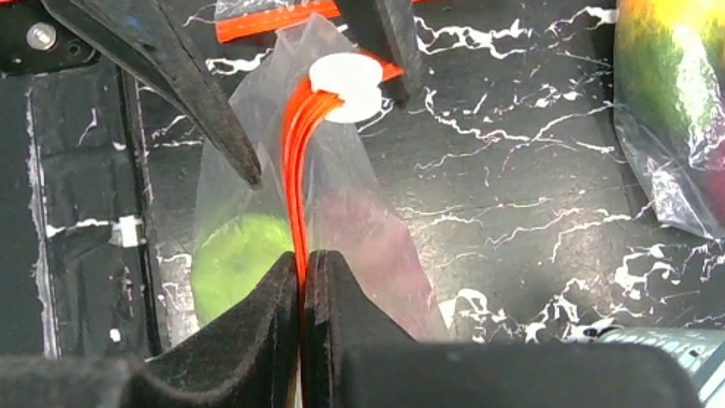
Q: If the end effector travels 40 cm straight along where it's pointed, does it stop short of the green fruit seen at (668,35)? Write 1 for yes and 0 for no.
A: 0
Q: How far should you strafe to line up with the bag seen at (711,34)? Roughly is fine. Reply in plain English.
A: Measured left/right from the fingertips, the bag seen at (711,34) sits 24 cm right.
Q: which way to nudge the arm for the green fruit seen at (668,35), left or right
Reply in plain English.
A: Relative to my fingers, the green fruit seen at (668,35) is on my right.
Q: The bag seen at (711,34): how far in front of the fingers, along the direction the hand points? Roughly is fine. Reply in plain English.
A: The bag seen at (711,34) lies ahead of the gripper tips, along the gripper axis, by 21 cm.
